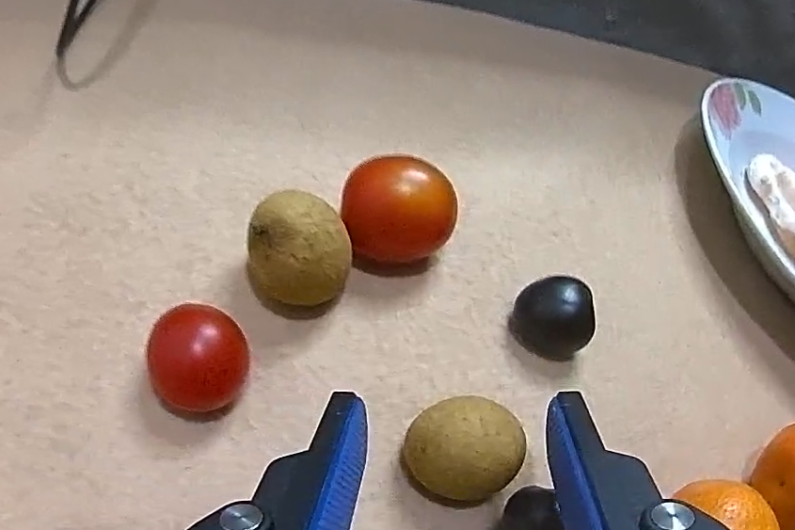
Moving the small fruit @ (298, 238) toward the plate @ (748, 119): up or down, as seen in the picture?
[A] down
[B] up
[B]
Moving the plate @ (748, 119) horizontally to reach the small fruit @ (298, 238): right or left?
[A] left
[B] right
[A]
With the camera as the reference point, is the small fruit @ (298, 238) closer or farther than the plate @ (748, 119)?
[A] farther
[B] closer
[B]
Can you confirm whether the small fruit @ (298, 238) is narrower than 6 centimetres?
[A] No
[B] Yes
[B]
